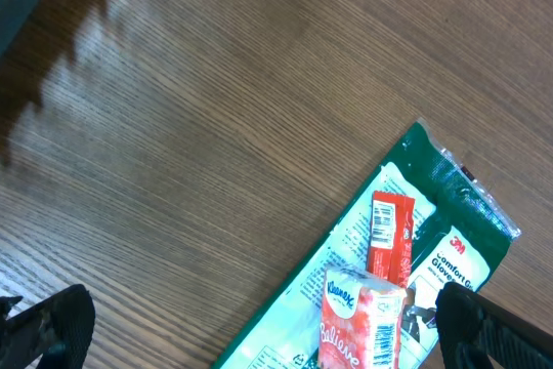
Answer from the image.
lateral gap from the fingertips to the package at 363,298: 5 cm right.
approach-axis distance from the gripper tips to the package at 363,298: 7 cm.
the red packet at 392,223 left-right relation to gripper: Right.
the red packet at 392,223 forward offset from fingertips along the approach axis: 12 cm.
